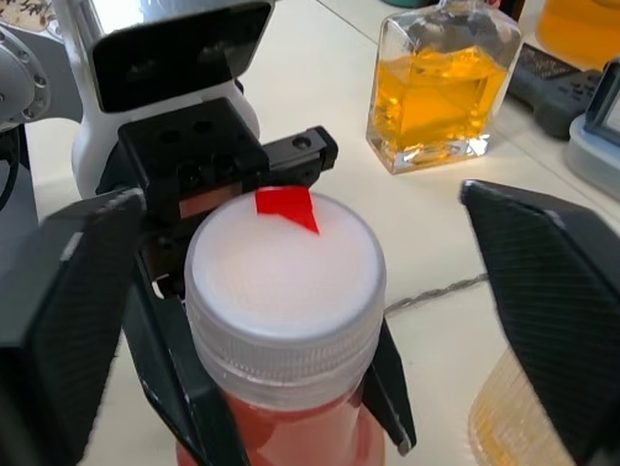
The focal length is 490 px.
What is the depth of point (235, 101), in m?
0.147
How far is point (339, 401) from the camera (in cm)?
10.5
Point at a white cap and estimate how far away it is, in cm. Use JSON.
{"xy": [285, 299], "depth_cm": 9.4}
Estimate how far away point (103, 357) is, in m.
0.079
